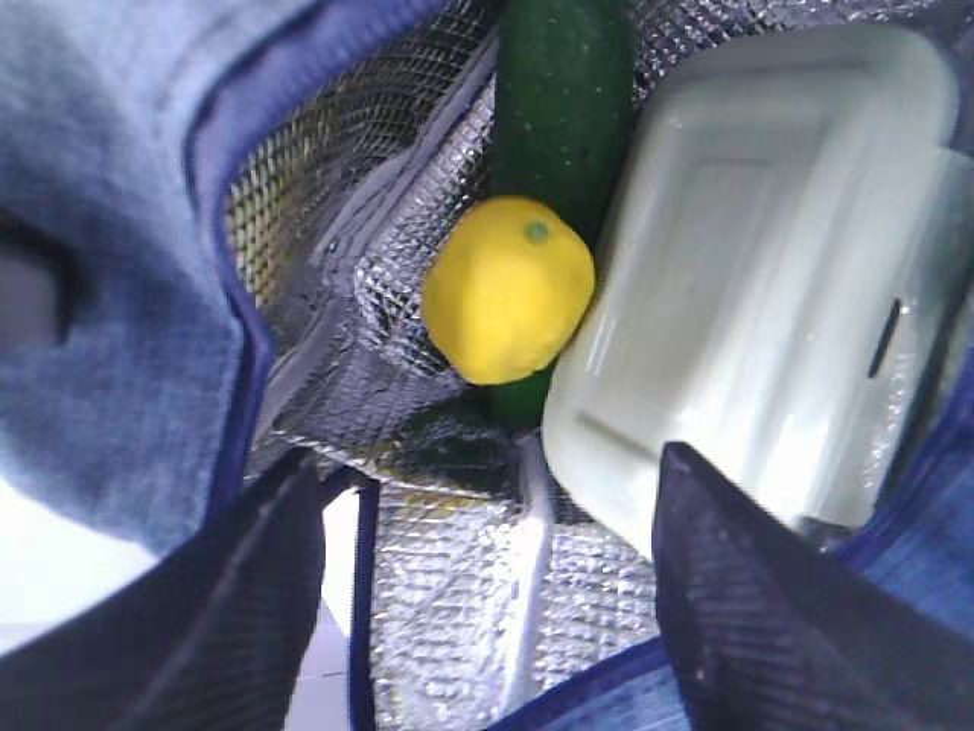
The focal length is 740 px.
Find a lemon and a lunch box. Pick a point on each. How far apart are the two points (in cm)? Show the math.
Lemon: at (506, 291), depth ≈ 20.4 cm
Lunch box: at (761, 291), depth ≈ 17.1 cm
Offset across the image ≈ 5.8 cm
Depth offset = 20.4 - 17.1 = 3.3 cm
Distance = sqrt(offset across the image^2 + depth offset^2) = sqrt(5.8^2 + 3.3^2) = 6.7 cm
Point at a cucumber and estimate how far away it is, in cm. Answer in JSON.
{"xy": [563, 92], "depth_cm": 20.8}
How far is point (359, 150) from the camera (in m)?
0.234
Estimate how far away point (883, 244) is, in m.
0.158
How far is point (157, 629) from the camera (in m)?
0.072
